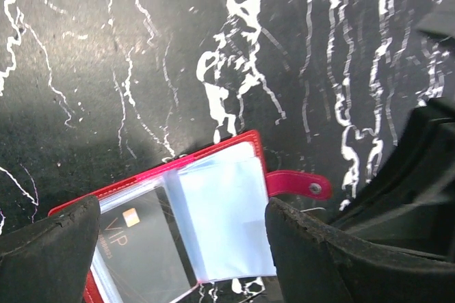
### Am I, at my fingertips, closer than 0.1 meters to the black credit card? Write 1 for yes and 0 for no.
1

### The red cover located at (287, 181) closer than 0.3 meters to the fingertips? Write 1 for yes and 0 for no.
1

